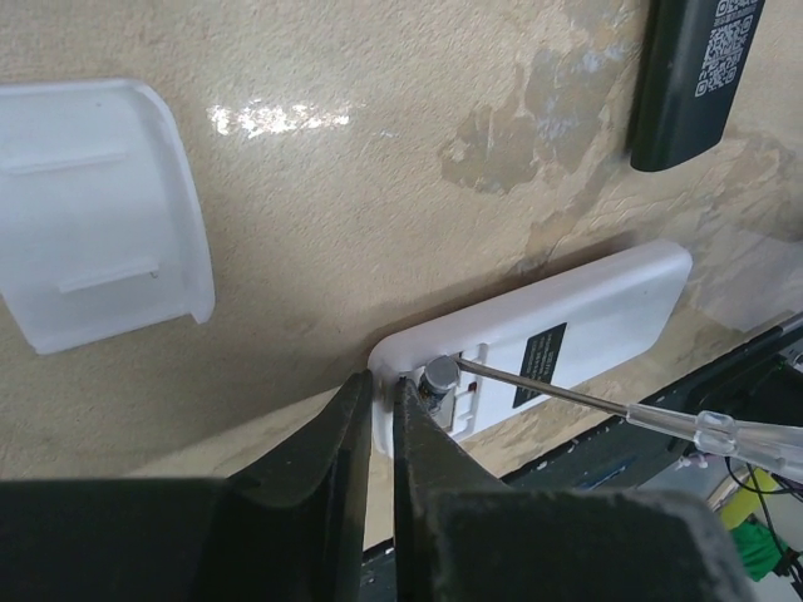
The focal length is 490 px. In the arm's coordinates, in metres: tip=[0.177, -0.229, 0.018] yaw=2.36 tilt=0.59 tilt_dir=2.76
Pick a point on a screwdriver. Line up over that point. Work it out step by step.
Screwdriver: at (768, 445)
Going straight down, the gripper lands at: (382, 385)
Error right in the picture: about 0.052 m
Error up in the picture: about 0.022 m (measured parallel to the ground, though from here the point appears below the landing spot)
Picture right, in the arm's axes = (cos(yaw), sin(yaw)) = (cos(2.36), sin(2.36)) = (-0.710, 0.704)
Picture up, in the arm's axes = (-sin(yaw), cos(yaw)) = (-0.704, -0.710)
Move = error right * picture right + error up * picture up = 0.052 * (-0.710, 0.704) + 0.022 * (-0.704, -0.710) = (-0.052, 0.021) m
New position = tip + move = (0.177, -0.229) + (-0.052, 0.021) = (0.125, -0.208) m
Length of the move = sqrt((-0.052)^2 + 0.021^2) = 0.056 m
Lined up before moving (within 0.02 m)? 0.056 >= 0.02, so no
